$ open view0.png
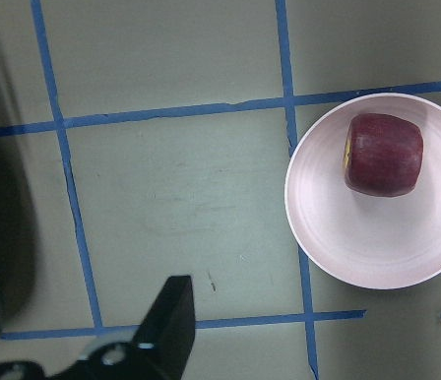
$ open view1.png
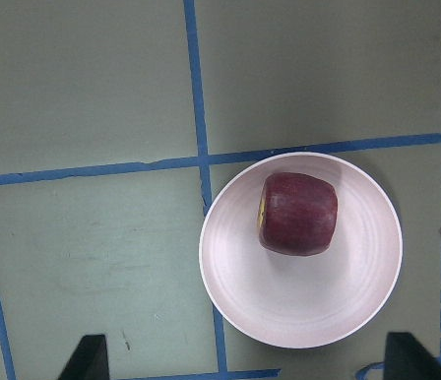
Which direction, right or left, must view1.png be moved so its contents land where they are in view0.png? right
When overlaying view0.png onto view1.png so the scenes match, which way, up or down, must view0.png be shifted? down
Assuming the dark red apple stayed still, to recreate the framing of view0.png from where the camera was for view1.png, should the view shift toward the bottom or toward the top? toward the bottom
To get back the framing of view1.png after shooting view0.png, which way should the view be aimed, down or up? up
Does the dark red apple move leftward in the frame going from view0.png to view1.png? yes
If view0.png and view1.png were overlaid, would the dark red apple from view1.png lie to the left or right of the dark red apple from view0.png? left
